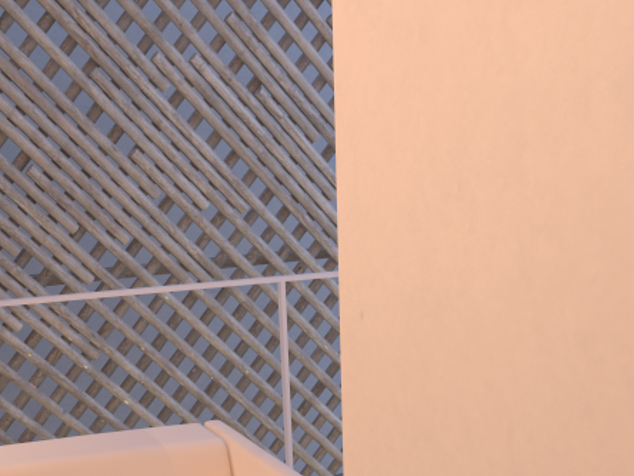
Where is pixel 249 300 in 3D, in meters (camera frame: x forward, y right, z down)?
(3.81, -0.22, 0.20)

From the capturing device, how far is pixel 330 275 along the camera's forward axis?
2140 millimetres

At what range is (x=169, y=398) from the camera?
3700 millimetres

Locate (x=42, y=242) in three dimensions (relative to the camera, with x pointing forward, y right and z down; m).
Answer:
(3.49, -0.77, 0.03)

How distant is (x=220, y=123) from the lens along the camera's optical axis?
3733mm

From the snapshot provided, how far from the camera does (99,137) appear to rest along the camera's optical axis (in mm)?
3553

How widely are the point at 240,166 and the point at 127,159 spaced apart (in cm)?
155

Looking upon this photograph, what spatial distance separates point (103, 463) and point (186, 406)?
11.9 feet

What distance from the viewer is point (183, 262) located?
12.1 feet

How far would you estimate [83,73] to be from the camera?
3529 mm

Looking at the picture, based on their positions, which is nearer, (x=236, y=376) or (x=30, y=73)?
(x=30, y=73)

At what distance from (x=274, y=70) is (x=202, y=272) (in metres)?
0.61

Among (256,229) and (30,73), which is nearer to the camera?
(30,73)

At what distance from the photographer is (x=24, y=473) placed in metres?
1.48

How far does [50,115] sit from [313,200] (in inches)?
33.8

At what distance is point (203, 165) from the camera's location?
3.71m

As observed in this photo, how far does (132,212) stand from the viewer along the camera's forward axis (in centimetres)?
361

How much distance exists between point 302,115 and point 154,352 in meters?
0.84

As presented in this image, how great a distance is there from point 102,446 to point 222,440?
0.16m

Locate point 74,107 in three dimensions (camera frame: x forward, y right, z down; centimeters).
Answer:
(352, -66, -32)
